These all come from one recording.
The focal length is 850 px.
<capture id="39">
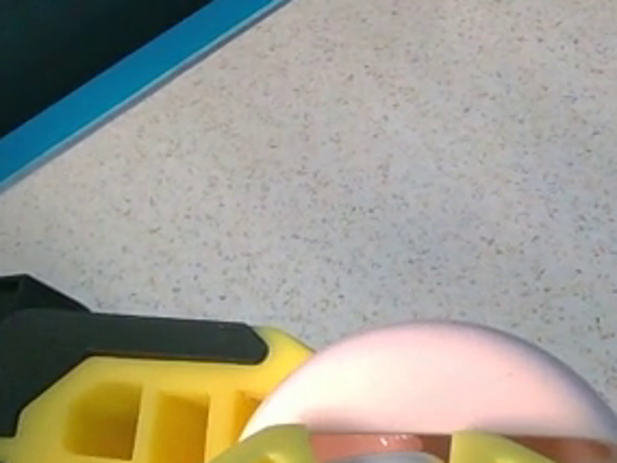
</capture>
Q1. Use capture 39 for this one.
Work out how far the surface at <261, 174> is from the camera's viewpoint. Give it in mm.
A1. About 631 millimetres from the camera.

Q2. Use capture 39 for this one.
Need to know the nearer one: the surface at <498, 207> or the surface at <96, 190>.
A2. It looks like the surface at <498, 207> is nearer.

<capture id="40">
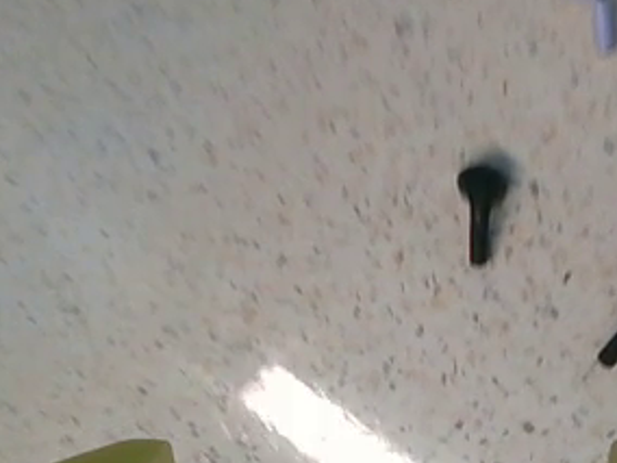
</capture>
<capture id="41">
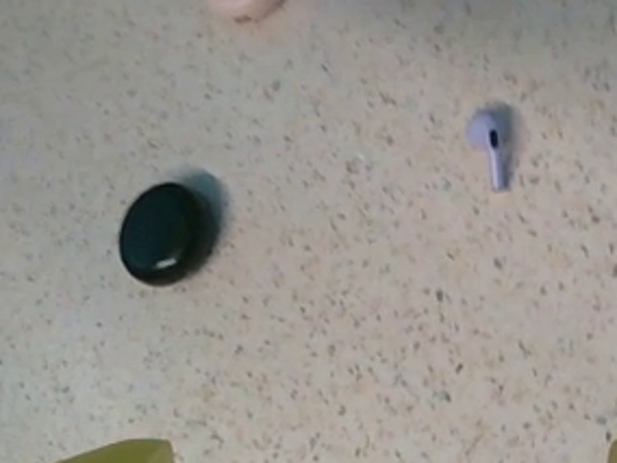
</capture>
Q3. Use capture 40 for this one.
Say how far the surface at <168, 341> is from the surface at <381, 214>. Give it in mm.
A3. approx 104 millimetres

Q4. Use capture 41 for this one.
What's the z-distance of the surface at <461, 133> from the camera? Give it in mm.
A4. Maybe 347 millimetres.

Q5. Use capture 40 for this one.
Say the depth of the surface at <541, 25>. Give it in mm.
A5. Roughly 263 millimetres.

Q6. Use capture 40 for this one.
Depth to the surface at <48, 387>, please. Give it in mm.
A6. The surface at <48, 387> sits about 371 millimetres away.

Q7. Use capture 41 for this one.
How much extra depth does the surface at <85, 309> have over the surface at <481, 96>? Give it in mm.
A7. The surface at <85, 309> is 90 millimetres farther back.

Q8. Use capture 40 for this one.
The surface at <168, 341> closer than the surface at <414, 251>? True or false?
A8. false

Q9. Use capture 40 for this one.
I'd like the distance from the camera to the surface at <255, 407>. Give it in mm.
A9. I'd say 318 millimetres.

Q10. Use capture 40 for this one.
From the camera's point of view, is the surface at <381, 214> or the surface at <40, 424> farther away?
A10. the surface at <40, 424>

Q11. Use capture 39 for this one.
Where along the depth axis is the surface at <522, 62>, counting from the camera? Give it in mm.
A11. 633 millimetres or so.

